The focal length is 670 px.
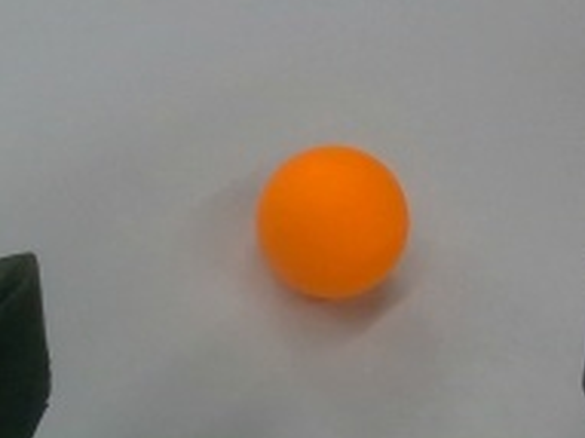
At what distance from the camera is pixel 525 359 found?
0.592ft

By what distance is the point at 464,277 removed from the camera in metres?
0.194

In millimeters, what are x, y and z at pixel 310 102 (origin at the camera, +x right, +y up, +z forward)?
(6, 40, 231)

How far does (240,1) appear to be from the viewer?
0.856 feet

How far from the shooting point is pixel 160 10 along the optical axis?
0.249m

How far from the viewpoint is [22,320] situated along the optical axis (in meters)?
0.084

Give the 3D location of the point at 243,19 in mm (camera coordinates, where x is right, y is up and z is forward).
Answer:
(-19, 75, 254)

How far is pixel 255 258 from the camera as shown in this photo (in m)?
0.186

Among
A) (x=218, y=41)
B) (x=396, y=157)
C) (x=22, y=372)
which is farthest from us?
(x=218, y=41)

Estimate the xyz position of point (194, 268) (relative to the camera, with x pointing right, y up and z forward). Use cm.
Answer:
(-2.7, -1.4, 18.1)

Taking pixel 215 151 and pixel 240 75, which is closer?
pixel 215 151

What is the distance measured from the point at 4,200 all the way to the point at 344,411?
4.35 inches

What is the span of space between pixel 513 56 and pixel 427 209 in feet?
0.313

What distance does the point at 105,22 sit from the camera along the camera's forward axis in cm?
24.0

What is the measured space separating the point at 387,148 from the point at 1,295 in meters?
0.161

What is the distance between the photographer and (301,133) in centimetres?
22.1

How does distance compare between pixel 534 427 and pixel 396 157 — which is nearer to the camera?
pixel 534 427

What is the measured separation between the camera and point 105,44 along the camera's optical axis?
23.3cm

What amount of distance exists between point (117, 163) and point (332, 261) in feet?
0.257

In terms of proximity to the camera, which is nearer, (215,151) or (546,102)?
(215,151)

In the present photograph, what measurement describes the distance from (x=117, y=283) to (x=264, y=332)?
4.1 centimetres

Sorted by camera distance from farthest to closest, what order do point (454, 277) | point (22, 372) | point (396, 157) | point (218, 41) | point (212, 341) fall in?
1. point (218, 41)
2. point (396, 157)
3. point (454, 277)
4. point (212, 341)
5. point (22, 372)

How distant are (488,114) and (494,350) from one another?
0.096 m
